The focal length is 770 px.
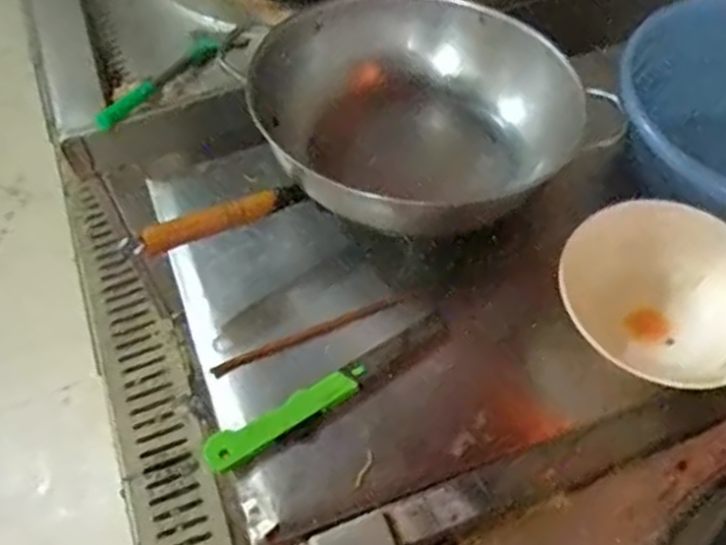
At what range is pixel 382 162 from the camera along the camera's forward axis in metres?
0.990

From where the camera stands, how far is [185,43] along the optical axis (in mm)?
1321

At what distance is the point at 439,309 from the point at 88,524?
1.064 m

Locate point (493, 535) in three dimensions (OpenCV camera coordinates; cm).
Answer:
(12.7, 25.6, 74.8)

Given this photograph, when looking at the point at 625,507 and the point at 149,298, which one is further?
the point at 149,298

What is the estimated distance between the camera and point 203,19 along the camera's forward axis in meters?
1.296

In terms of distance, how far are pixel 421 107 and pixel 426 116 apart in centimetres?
1.3

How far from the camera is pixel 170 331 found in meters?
1.749

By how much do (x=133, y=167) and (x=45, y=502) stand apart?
0.736 metres

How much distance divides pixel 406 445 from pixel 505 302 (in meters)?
0.182

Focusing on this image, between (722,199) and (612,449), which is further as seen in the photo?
(722,199)

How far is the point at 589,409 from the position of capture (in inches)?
30.22

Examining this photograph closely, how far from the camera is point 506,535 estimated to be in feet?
2.453

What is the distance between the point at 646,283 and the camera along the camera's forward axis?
82.0cm

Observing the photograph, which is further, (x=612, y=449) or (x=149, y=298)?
(x=149, y=298)

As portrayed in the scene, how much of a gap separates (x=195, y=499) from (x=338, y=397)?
90.2cm

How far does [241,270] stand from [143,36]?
616 millimetres

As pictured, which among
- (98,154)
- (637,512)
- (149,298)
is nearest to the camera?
(637,512)

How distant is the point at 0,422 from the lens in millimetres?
1661

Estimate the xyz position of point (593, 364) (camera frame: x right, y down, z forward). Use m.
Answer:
(0.231, 0.092, 0.768)

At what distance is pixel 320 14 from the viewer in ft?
2.984

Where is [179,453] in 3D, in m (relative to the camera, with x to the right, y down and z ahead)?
(-0.386, 0.379, 1.619)

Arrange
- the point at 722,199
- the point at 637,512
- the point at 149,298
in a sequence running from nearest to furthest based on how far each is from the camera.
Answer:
the point at 637,512 < the point at 722,199 < the point at 149,298
